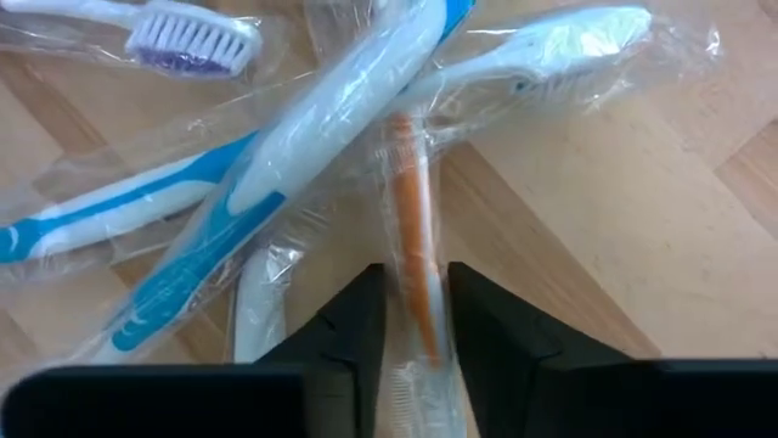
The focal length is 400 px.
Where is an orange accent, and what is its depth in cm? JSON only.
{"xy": [406, 186], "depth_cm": 9.9}
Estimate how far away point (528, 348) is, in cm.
6.1
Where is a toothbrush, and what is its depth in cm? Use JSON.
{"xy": [331, 114], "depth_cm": 8.9}
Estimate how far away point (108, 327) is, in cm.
11.1
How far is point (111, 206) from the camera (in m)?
0.106
